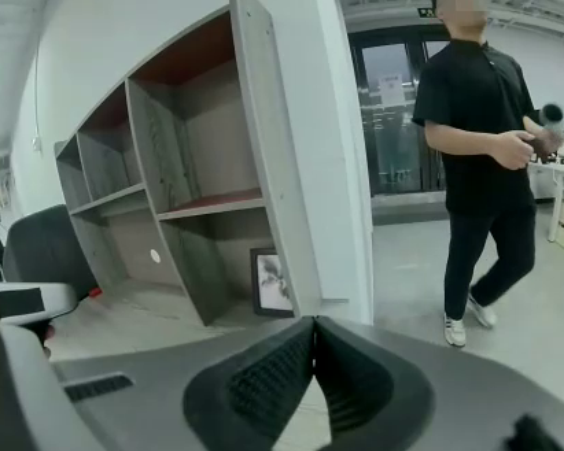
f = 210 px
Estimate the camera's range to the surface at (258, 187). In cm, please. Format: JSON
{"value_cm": 42.1}
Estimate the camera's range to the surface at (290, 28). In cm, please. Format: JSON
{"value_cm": 28.6}
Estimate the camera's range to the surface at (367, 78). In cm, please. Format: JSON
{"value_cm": 238.5}
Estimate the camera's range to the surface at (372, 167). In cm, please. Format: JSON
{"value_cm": 284.2}
